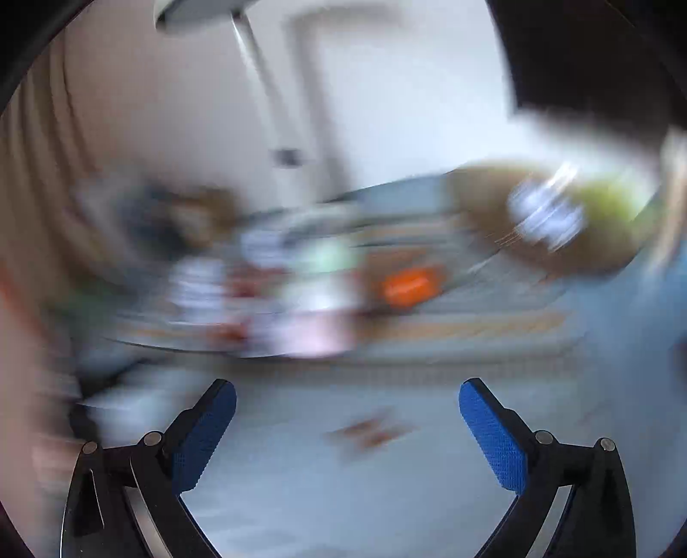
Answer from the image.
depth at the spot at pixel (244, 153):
44.5 cm
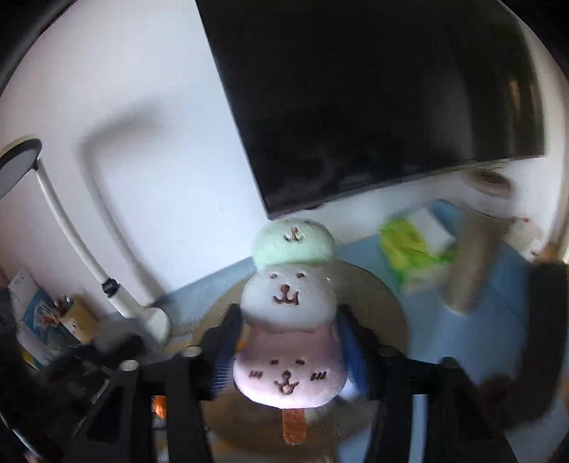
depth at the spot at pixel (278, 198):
25.1 cm
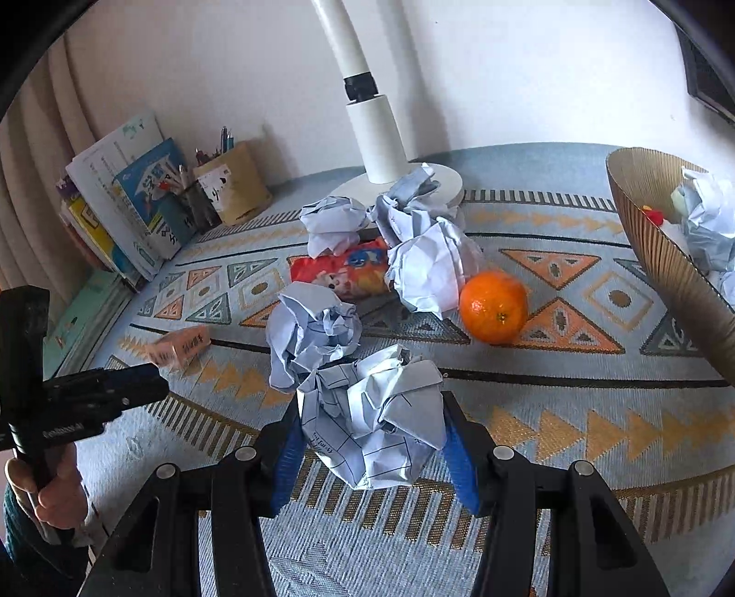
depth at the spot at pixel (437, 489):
10.3 cm
